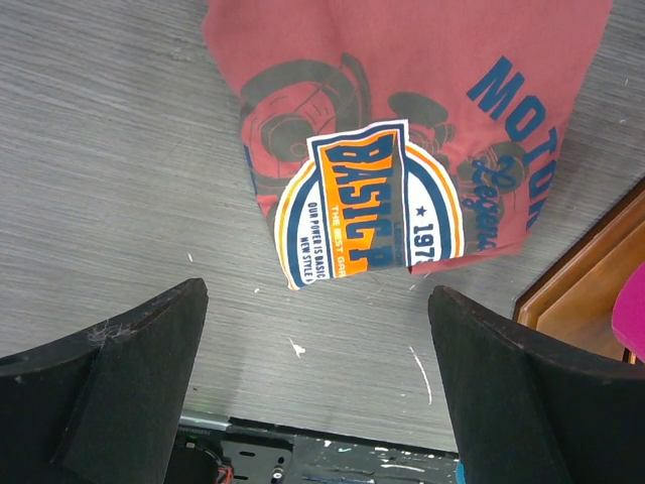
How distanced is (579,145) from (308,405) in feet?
1.015

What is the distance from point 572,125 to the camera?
25.8cm

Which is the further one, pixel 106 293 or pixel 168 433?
pixel 106 293

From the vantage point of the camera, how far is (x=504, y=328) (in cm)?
9.9

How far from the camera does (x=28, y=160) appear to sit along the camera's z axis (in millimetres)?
259

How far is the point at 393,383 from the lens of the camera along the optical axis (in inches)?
14.33

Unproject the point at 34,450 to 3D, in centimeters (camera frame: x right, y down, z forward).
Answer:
(-4.7, 3.4, 6.4)

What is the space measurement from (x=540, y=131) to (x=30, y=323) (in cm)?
40.4

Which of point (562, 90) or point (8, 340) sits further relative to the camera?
point (8, 340)

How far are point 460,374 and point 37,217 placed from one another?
29.8 centimetres

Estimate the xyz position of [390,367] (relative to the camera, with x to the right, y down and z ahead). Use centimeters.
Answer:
(6.1, 11.1, 35.4)

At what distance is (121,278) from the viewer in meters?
0.304

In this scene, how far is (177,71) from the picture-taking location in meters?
0.237

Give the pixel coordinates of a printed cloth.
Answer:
[402,131]

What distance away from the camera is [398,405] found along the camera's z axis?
379 millimetres

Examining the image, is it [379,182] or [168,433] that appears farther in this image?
[379,182]

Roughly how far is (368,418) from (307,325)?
0.131 meters

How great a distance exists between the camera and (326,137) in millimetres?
228
